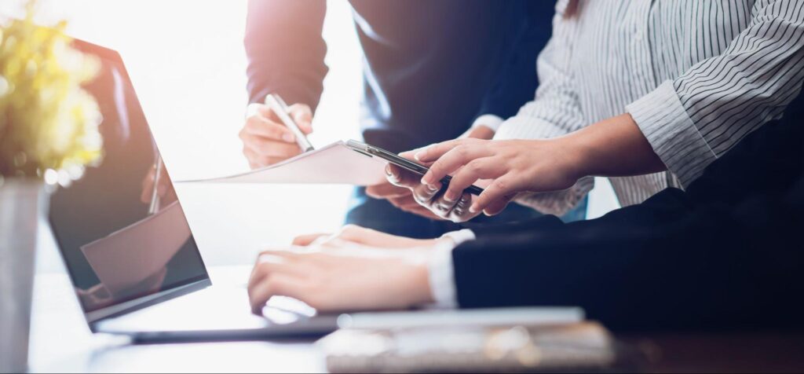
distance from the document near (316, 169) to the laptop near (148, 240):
0.213 meters
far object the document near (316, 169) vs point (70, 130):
the document near (316, 169)
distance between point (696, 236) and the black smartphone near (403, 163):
0.285 meters
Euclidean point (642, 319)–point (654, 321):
0.008 meters
